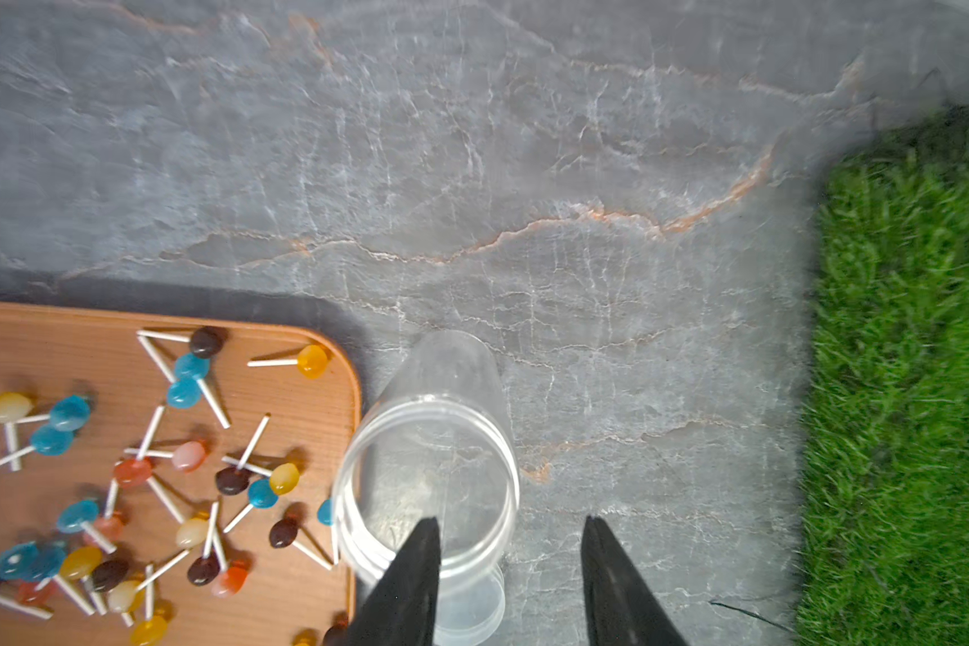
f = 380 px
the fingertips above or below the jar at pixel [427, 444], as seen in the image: Below
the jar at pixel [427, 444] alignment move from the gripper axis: Left by 4.9cm; down by 6.8cm
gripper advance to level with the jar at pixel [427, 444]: 10.8cm
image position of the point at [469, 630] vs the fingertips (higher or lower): Lower
